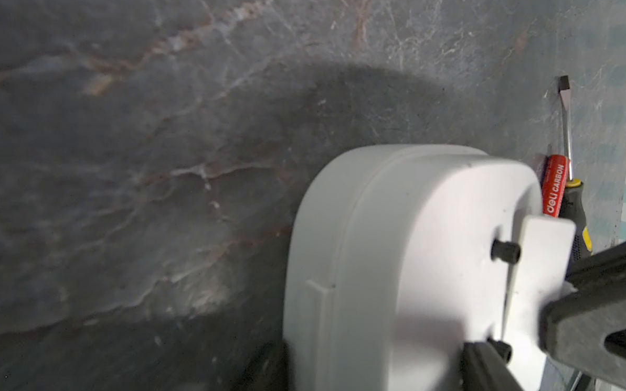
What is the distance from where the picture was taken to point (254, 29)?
83mm

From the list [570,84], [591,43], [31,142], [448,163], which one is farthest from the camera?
[591,43]

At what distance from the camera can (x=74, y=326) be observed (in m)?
0.07

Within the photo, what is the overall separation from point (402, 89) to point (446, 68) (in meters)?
0.03

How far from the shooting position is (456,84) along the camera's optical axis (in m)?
0.14

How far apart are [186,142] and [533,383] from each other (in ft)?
0.46

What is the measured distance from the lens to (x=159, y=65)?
0.07 meters

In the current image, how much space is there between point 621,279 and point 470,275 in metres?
0.06

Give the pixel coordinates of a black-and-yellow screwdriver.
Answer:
[570,167]

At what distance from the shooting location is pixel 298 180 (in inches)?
3.87

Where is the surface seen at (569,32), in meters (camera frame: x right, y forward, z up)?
(0.183, 0.219, 0.109)

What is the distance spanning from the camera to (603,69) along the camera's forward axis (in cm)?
29.4

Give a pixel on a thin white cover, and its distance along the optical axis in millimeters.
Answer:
[538, 277], 109 millimeters

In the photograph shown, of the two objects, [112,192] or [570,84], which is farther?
[570,84]

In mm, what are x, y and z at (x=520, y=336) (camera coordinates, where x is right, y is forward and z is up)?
(71, 113, -45)

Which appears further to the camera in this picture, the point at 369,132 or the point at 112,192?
the point at 369,132

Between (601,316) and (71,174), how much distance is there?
14.5 cm

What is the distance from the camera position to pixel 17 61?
0.200 feet

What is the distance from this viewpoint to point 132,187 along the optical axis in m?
0.07
